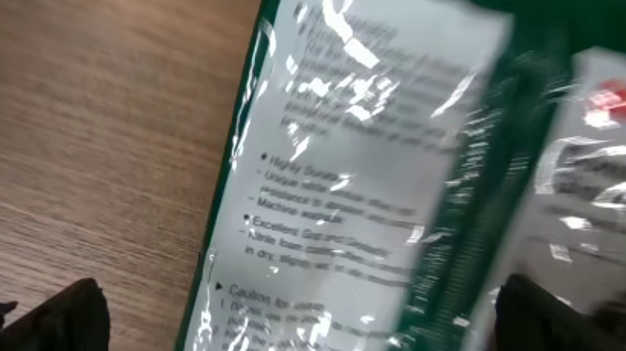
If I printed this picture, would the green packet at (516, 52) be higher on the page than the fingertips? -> Yes
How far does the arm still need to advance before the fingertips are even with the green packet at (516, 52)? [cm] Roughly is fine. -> ~5 centimetres
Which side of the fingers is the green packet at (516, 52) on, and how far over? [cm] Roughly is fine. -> Right: 5 centimetres
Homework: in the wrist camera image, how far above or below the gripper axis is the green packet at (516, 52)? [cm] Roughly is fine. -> Up: 4 centimetres
